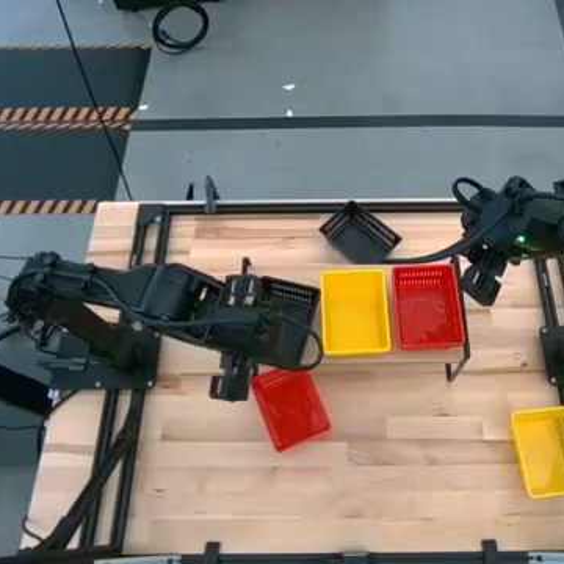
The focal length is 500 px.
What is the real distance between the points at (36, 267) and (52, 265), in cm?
2.1
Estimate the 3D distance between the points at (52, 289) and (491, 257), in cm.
54.7
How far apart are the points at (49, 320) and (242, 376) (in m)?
0.281
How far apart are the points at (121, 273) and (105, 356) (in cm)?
37.0
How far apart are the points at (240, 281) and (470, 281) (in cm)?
32.6
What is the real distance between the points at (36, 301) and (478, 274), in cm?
56.4
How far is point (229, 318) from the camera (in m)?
0.576
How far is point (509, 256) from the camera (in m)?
0.641
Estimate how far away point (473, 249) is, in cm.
67.2
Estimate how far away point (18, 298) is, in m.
0.630
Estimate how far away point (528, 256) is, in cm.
61.7
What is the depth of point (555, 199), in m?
0.535
